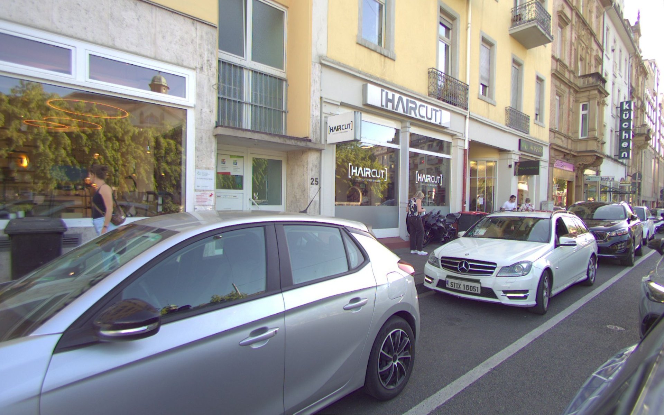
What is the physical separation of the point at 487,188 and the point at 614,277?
10.4 meters

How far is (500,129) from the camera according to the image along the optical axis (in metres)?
14.1

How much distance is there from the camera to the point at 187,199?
6003 mm

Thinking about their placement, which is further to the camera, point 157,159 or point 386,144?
point 386,144

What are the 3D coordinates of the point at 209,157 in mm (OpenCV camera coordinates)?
(-2137, -798, 6200)

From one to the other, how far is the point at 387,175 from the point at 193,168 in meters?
5.54

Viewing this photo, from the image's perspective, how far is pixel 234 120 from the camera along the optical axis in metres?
7.42

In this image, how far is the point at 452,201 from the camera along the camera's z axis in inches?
478

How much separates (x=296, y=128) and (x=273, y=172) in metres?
1.38

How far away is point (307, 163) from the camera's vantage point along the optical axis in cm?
777

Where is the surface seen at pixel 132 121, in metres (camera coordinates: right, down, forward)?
(-5.65, -2.28, 9.95)

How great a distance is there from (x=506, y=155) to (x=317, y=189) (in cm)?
1125

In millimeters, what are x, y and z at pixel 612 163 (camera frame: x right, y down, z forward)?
(23390, -3138, 28169)

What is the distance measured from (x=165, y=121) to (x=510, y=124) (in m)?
13.2

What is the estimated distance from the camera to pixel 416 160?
49.8 ft

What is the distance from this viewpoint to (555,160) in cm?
1843

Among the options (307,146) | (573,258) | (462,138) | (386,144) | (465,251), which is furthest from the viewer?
(462,138)

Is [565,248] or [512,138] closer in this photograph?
[565,248]

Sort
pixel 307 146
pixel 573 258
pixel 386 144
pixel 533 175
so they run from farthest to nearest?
pixel 533 175, pixel 386 144, pixel 307 146, pixel 573 258

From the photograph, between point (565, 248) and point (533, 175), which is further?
point (533, 175)

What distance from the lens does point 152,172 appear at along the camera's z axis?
27.6 ft

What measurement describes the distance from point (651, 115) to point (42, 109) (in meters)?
60.2

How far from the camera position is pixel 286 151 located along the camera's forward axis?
328 inches
